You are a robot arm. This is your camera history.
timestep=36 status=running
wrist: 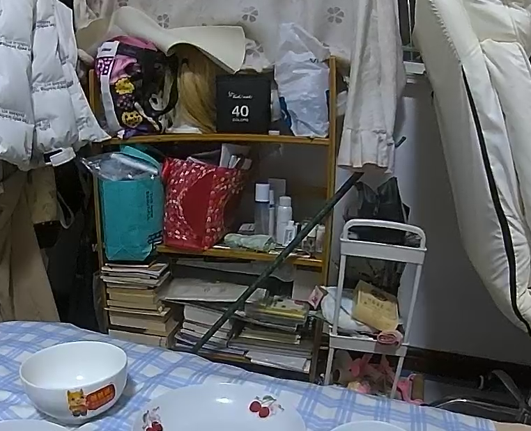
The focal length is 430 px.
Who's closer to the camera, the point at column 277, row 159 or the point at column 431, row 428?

The point at column 431, row 428.

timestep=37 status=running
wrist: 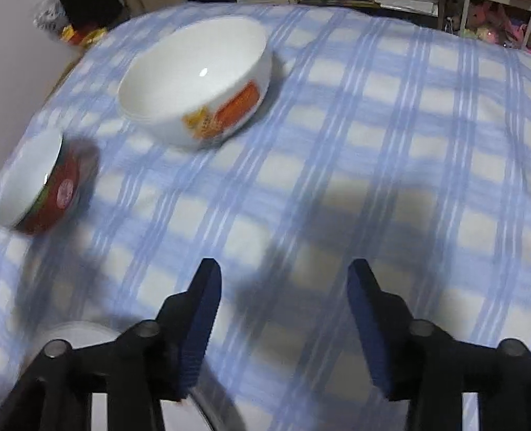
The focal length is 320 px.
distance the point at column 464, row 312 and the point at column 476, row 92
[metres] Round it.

About 0.2 m.

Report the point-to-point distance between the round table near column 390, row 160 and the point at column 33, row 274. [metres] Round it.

About 0.3 m.

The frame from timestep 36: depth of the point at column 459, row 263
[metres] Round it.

About 1.3 m.

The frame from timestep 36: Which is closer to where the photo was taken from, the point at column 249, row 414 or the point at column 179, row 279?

The point at column 249, row 414.

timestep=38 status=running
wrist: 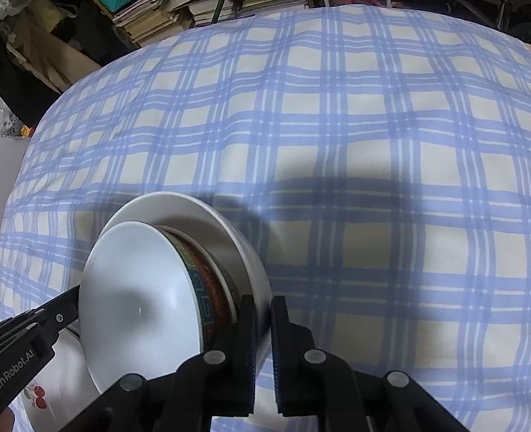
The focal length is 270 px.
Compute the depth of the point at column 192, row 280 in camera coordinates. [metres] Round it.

About 0.1 m.

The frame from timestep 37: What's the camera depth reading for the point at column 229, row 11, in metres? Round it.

About 0.4 m.

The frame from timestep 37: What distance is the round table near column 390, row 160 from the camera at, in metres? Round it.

About 0.2 m.

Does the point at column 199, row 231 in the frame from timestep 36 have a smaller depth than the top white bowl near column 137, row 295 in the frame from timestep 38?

No.

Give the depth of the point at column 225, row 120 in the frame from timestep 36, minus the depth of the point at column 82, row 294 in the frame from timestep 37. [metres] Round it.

0.9 m.

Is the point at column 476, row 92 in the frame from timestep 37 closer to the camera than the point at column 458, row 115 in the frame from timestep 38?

No.

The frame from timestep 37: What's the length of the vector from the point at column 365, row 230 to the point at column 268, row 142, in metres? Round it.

About 0.1 m.

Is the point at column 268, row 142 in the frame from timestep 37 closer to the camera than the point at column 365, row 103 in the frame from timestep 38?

No.

